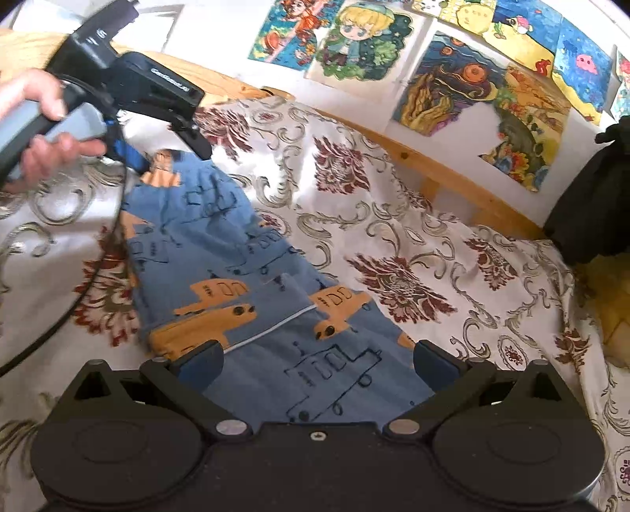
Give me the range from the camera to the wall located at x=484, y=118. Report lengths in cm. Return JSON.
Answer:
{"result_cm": 70.7}
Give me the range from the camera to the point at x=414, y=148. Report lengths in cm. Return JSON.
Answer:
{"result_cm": 80.2}
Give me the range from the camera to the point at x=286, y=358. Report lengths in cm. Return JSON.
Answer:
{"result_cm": 19.7}
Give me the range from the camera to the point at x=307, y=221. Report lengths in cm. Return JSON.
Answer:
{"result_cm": 44.5}
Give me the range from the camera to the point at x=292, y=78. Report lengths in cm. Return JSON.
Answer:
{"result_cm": 81.5}
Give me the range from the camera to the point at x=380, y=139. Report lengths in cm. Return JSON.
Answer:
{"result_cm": 76.5}
